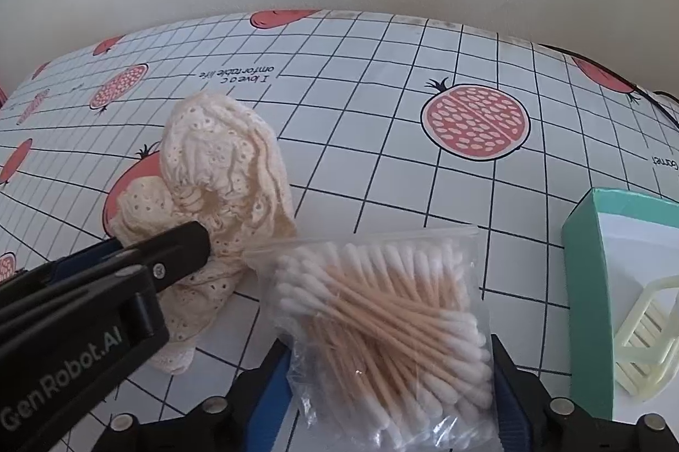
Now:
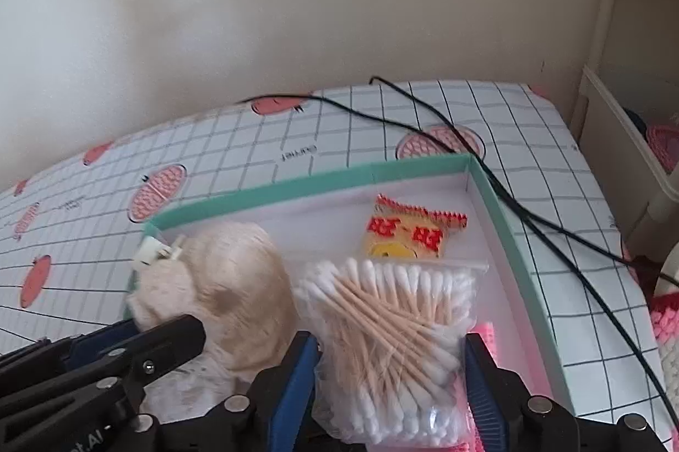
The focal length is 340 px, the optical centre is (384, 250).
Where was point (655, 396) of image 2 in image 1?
out of view
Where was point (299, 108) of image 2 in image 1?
[632, 97]
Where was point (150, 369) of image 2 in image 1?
on the gripper
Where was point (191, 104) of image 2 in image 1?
[433, 12]
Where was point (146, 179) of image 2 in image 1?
[435, 89]
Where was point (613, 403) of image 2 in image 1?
out of view
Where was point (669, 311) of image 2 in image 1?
out of view
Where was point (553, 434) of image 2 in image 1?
on the gripper
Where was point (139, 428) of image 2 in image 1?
on the gripper
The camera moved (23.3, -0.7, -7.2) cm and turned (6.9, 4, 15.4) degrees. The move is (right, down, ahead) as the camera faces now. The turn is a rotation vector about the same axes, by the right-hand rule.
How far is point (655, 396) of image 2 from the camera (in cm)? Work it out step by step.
In image 1: out of view, so can't triangulate
Depth by eye ≈ 13.6 cm
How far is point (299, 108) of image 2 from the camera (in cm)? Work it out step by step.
In image 1: (632, 97)
Lens distortion: too large to triangulate
Depth by eye ≈ 30.3 cm
